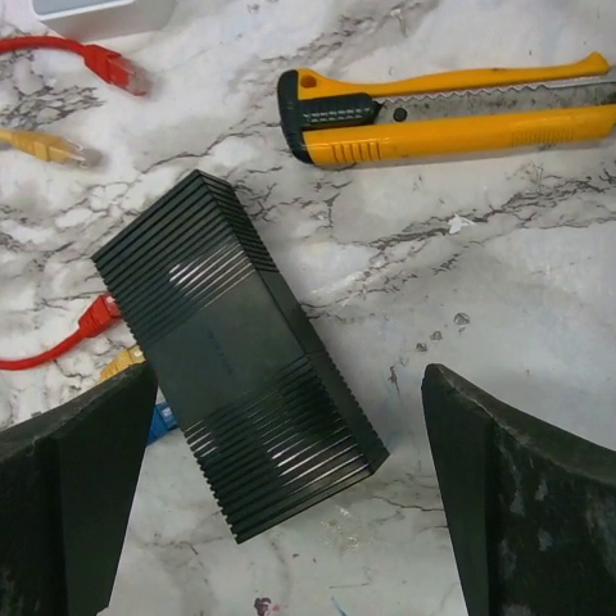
[request] Which side should I shove the red plug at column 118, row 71 from, right or left, so it slides out of the frame across the more distant side edge?
[reply] left
[request] Taking the gripper as zero, is the red plug's sideways error toward the camera's left or right?
[reply] left
